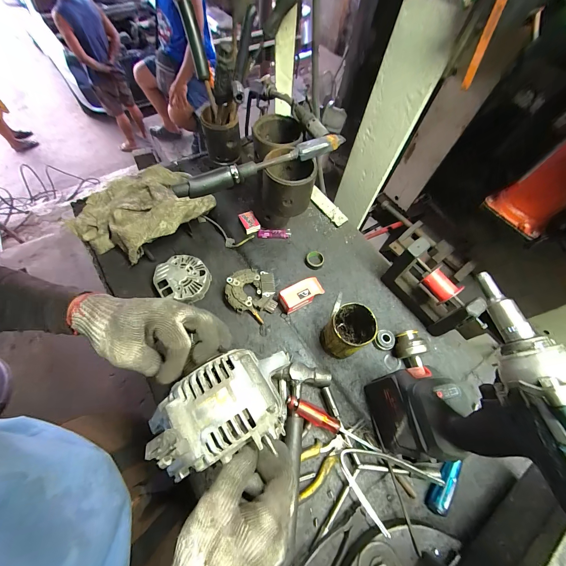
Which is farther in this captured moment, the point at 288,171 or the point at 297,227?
the point at 297,227

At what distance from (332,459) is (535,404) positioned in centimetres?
32.3

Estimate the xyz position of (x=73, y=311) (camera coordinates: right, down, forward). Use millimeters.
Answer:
(-232, 32, 283)

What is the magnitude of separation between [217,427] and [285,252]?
0.429 metres

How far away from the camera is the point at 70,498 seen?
289 millimetres

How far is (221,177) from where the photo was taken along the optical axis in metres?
0.382

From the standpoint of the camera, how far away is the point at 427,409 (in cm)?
31.8

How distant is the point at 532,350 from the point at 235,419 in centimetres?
26.4

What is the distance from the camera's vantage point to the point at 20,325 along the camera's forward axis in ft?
0.958

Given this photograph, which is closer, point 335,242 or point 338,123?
point 335,242

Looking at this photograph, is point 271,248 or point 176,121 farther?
point 176,121

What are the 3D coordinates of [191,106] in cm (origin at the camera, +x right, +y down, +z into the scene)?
(-67.7, -129.8, 187.8)

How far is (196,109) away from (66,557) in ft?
7.471

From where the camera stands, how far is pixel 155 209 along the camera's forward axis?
1.749ft

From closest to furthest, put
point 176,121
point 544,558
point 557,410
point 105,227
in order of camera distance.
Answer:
point 557,410 → point 544,558 → point 105,227 → point 176,121

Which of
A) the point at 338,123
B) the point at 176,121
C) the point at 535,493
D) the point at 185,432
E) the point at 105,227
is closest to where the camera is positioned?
the point at 185,432

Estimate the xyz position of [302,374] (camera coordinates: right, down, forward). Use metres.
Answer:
(0.036, 0.166, 0.464)

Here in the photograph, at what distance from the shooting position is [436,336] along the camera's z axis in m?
0.533

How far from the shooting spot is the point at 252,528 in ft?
0.684

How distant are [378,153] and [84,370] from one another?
1532 mm

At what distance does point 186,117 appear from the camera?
6.394 ft

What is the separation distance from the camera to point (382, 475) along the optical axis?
42.7cm

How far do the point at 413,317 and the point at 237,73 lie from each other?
23.60 inches
